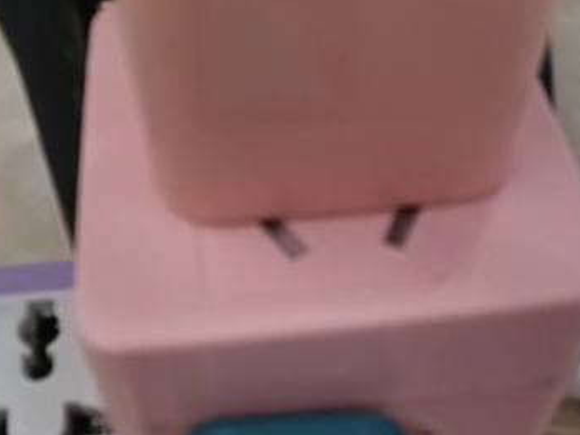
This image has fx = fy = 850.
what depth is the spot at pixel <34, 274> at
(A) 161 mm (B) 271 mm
(A)
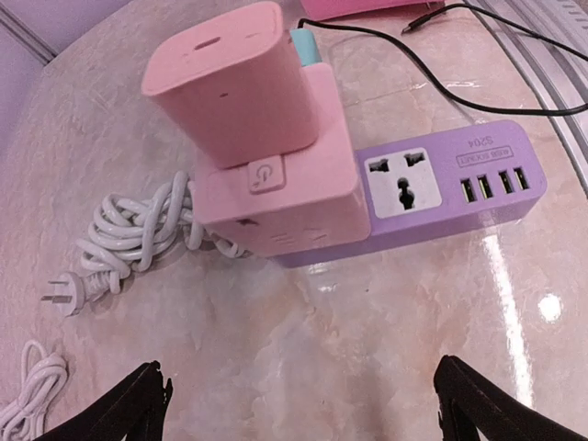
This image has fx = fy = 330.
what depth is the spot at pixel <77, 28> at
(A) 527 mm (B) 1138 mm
(A)
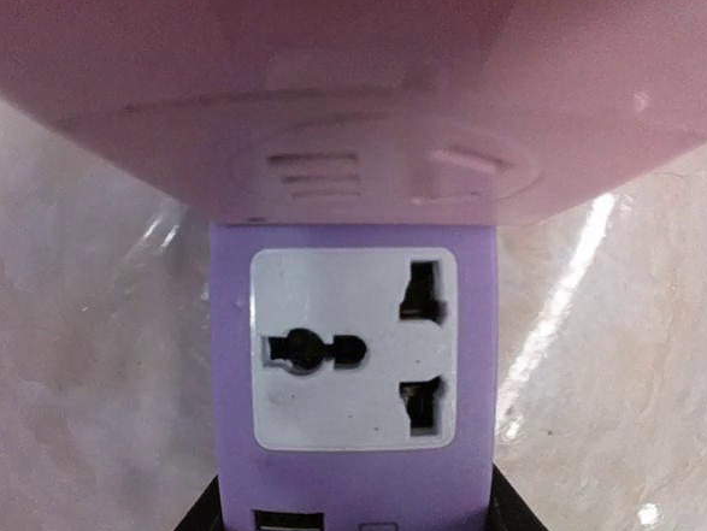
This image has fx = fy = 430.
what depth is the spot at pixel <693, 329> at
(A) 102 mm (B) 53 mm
(A)
